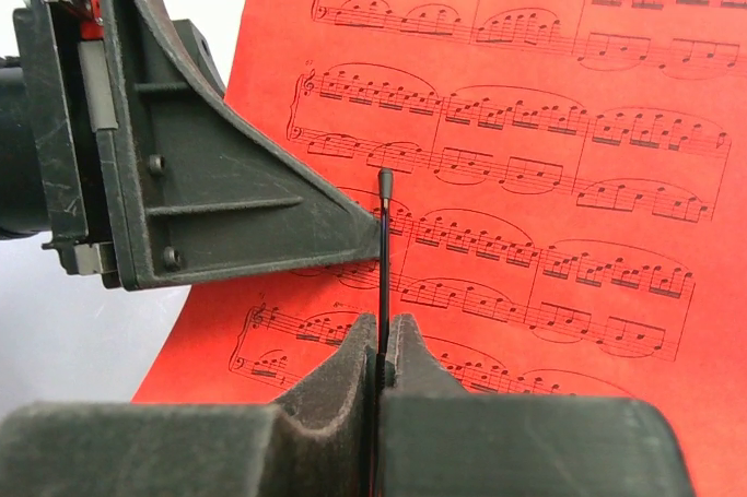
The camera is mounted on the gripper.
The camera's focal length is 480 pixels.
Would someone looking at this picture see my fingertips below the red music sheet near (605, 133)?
yes
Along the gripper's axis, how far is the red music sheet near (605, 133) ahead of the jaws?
approximately 48 millimetres
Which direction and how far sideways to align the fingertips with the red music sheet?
71 millimetres right
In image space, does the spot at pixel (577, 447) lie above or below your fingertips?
below
